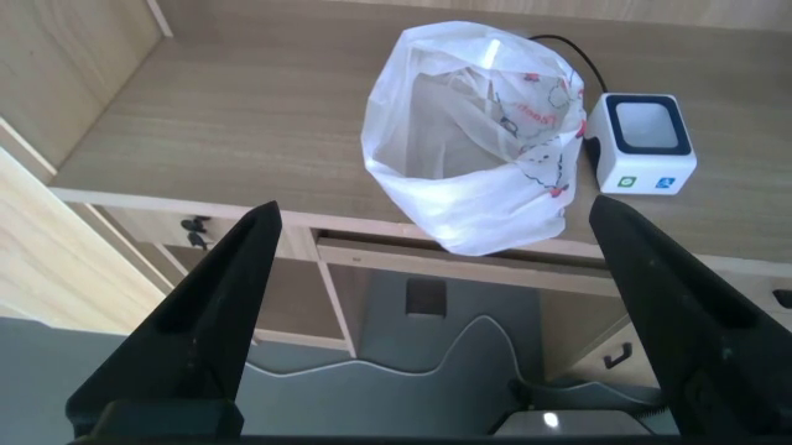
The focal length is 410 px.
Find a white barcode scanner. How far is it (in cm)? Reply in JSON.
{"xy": [644, 141], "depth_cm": 46.7}
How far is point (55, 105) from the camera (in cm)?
49.3
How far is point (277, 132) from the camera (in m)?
0.544
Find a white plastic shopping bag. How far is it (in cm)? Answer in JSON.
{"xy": [477, 136], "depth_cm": 53.8}
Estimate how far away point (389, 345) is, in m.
1.103
